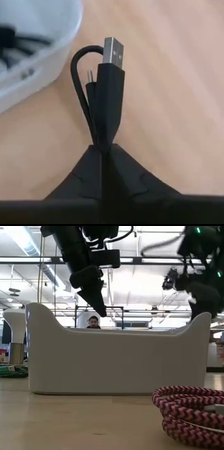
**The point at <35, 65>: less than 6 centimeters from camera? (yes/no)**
No

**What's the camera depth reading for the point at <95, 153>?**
9.2 centimeters from the camera.

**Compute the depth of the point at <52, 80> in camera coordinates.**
Looks like 19.6 centimeters.

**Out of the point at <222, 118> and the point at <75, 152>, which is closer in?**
The point at <75, 152> is nearer.

